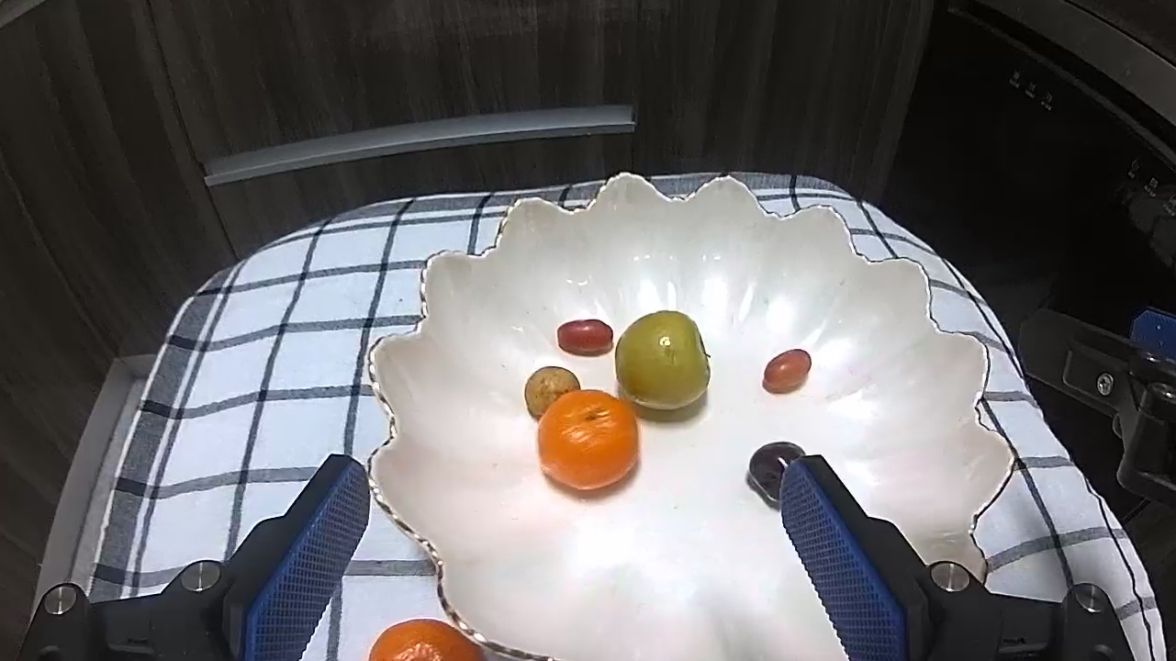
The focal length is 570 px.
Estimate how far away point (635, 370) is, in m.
0.26
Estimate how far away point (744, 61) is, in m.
0.65
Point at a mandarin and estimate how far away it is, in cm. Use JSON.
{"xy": [588, 438], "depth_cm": 23.4}
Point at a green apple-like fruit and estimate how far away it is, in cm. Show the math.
Position in the image: (662, 360)
Edge pixels: (614, 365), (709, 365)
Size in the image = 709 - 614 = 95 px
Real size ~ 4.5 cm
Distance = focal length * real size / size in the image = 570 * 4.5 / 95 = 27.0 cm
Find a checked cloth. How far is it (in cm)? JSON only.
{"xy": [288, 344], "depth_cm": 32.0}
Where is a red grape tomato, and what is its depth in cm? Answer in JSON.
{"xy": [584, 335], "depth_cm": 30.4}
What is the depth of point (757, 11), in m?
0.60
